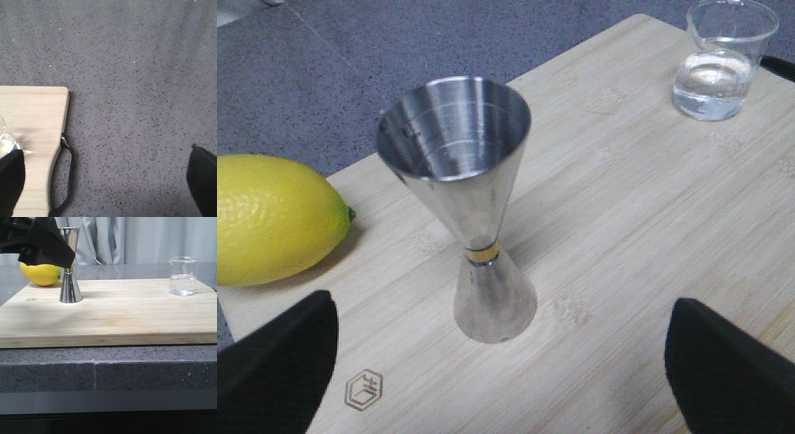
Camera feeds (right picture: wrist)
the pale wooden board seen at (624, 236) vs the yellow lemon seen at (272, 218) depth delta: 37 millimeters
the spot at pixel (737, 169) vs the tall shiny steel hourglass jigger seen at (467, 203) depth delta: 130 millimeters
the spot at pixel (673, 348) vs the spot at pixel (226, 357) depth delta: 34 millimeters
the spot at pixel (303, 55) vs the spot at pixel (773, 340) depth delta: 235 millimeters
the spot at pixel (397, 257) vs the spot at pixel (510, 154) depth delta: 121 millimeters
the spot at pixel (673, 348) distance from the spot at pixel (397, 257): 165 millimeters
